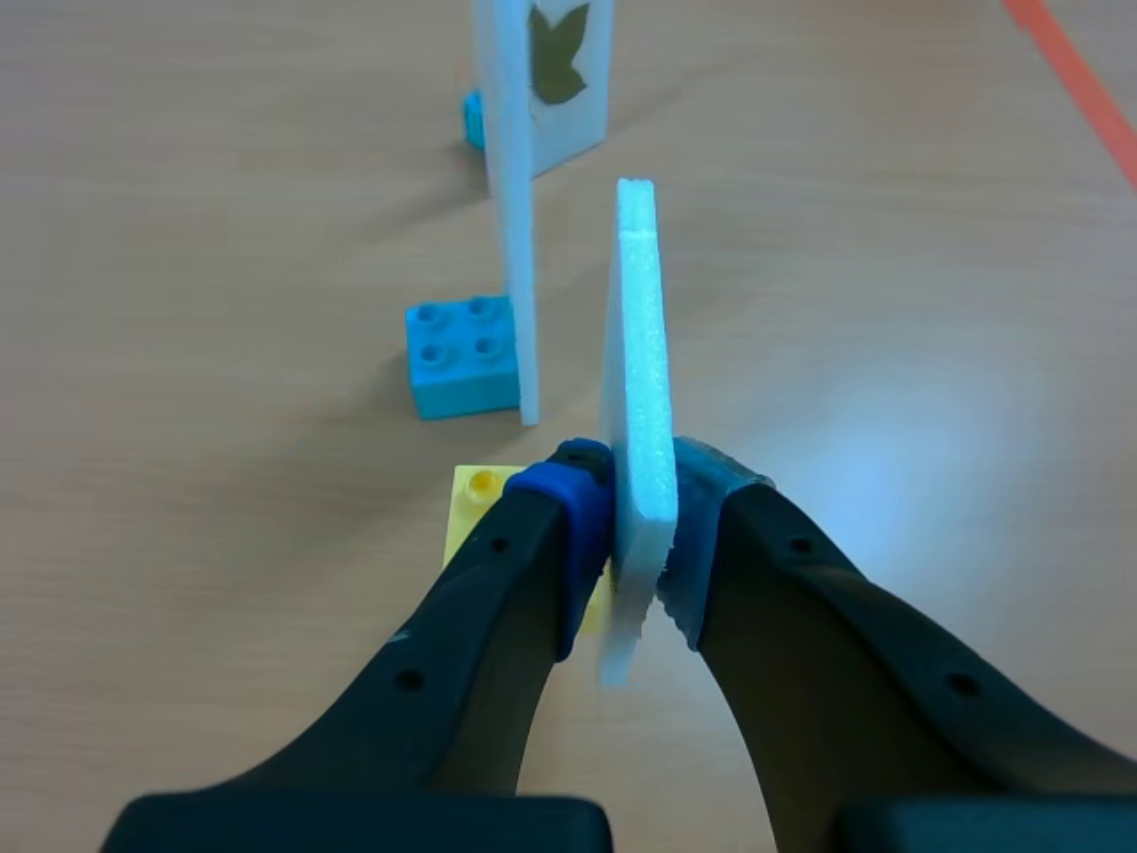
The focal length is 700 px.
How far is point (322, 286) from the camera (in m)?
0.246
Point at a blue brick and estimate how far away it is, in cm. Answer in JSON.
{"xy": [459, 342], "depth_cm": 20.6}
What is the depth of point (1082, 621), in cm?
19.8
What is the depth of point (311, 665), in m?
0.180
